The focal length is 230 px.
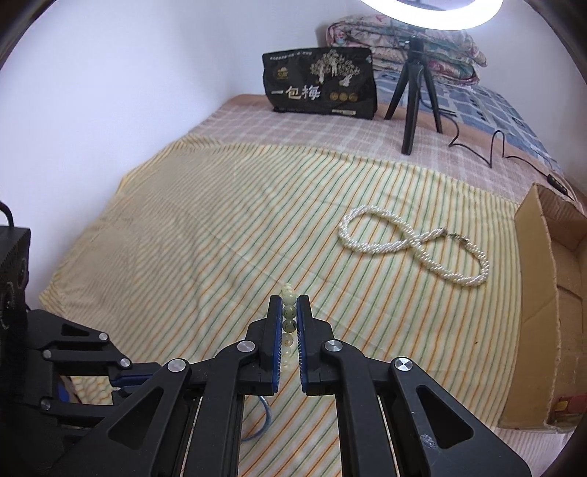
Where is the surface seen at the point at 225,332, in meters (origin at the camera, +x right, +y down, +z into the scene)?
(-0.055, 0.076, 0.180)

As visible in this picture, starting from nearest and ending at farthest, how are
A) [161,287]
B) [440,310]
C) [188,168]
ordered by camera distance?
[440,310] < [161,287] < [188,168]

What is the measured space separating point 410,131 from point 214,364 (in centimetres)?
37.3

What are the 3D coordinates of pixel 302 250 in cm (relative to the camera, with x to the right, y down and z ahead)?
(1.3, 0.6, 21.5)

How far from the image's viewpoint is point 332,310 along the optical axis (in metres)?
0.175

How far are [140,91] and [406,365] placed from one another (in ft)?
1.901

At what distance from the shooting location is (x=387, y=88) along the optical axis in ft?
1.770

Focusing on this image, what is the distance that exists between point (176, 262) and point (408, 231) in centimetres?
24.7

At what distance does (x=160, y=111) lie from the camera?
39.2cm

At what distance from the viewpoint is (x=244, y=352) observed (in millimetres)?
76

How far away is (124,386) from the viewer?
9.0cm

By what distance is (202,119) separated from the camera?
503 millimetres

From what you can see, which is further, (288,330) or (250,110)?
(250,110)

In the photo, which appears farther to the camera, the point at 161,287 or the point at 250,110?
the point at 250,110

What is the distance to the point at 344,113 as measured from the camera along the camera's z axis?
382mm

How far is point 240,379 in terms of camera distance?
0.067 meters

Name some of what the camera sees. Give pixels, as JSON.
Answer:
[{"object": "white pearl necklace", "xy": [415, 246]}, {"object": "cardboard box", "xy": [543, 294]}]
